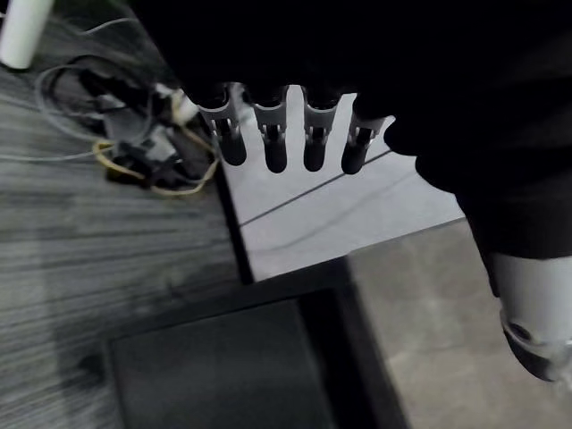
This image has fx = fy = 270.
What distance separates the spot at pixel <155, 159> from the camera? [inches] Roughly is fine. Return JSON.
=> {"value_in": 30}
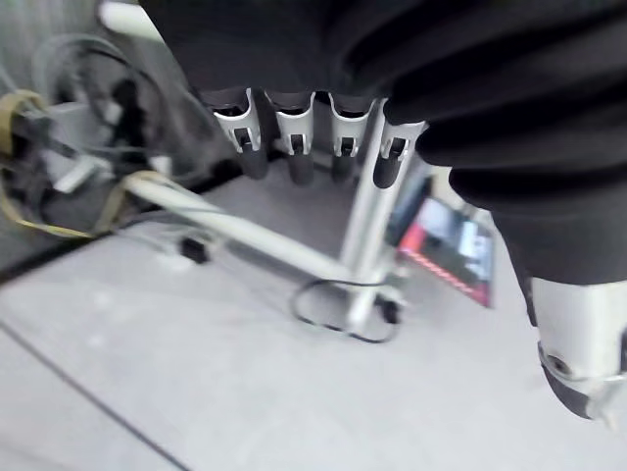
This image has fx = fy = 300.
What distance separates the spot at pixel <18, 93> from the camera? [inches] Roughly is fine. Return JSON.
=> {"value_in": 22}
